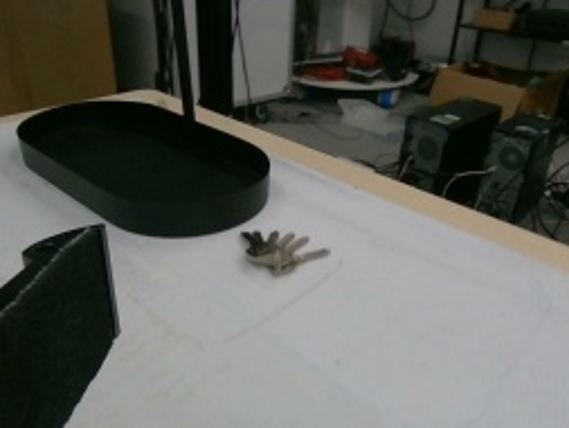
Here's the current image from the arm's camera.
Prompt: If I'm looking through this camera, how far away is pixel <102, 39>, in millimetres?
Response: I'd say 2009 mm.

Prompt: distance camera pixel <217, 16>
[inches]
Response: I'd say 59.2 in.

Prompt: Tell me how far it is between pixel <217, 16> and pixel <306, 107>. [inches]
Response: The distance is about 54.3 in.

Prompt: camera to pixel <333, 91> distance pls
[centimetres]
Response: Its depth is about 297.5 cm.

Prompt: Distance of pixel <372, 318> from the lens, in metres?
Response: I'd estimate 0.307 m.

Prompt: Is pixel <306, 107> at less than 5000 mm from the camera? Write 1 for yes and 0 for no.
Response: 1

